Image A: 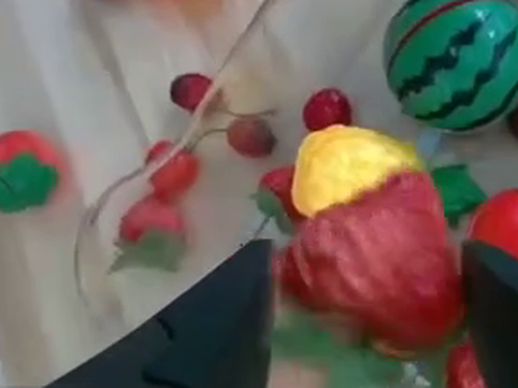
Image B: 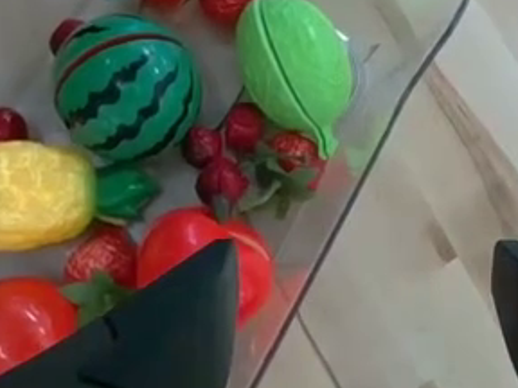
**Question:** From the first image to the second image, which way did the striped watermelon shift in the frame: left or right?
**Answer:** left

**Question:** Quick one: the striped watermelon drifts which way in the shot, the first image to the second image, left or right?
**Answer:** left

